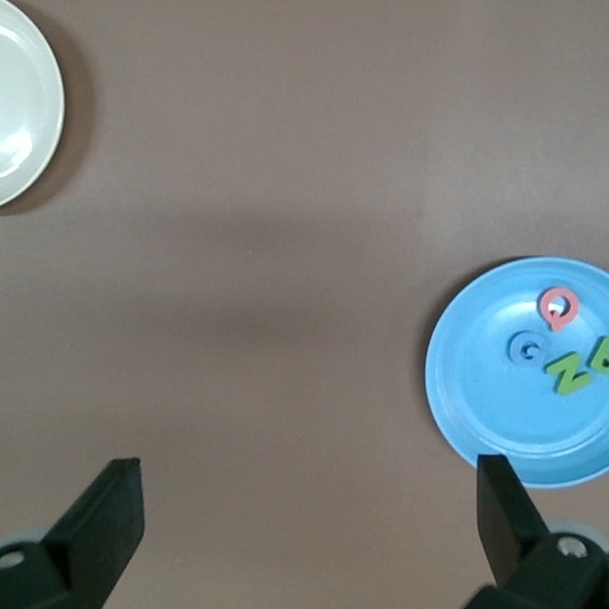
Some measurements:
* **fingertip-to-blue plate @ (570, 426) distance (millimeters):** 397
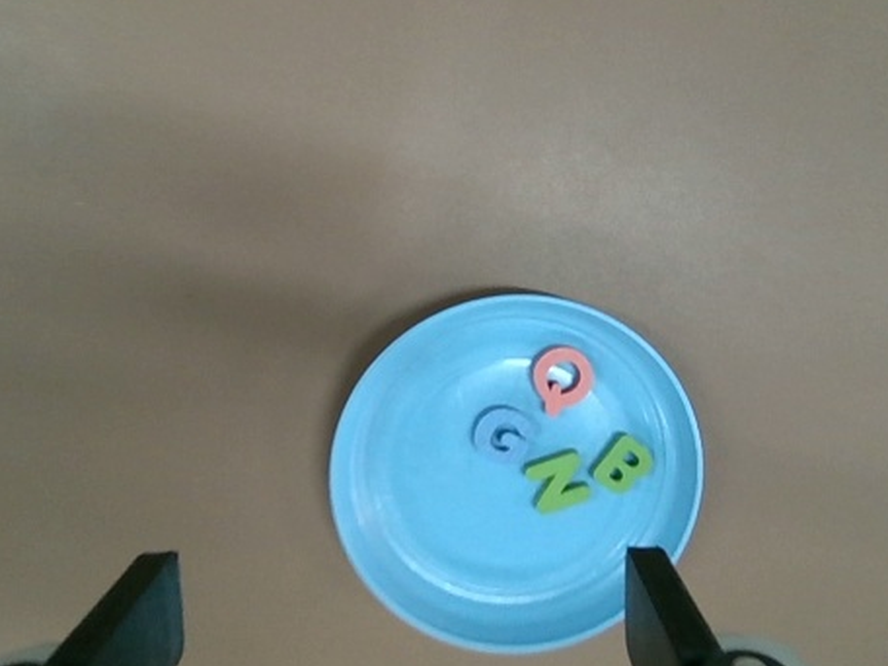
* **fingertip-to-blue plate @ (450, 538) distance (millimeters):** 268
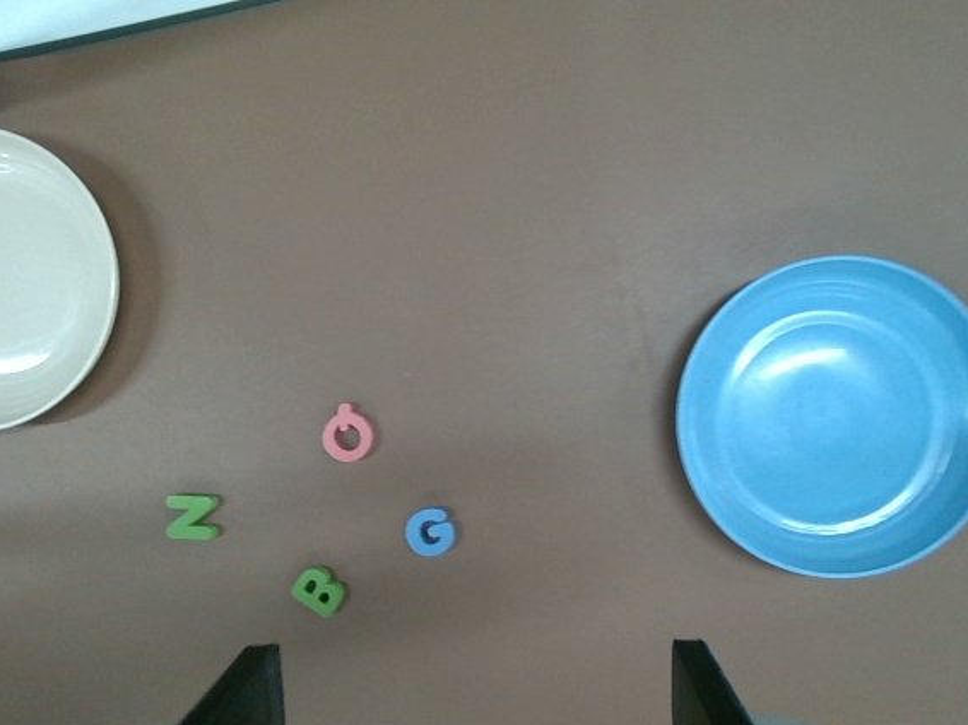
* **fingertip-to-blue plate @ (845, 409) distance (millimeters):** 343
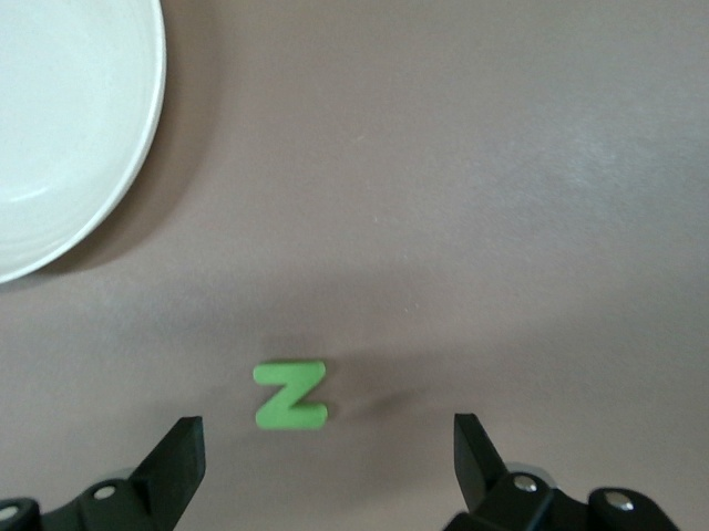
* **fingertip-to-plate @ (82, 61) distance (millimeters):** 199
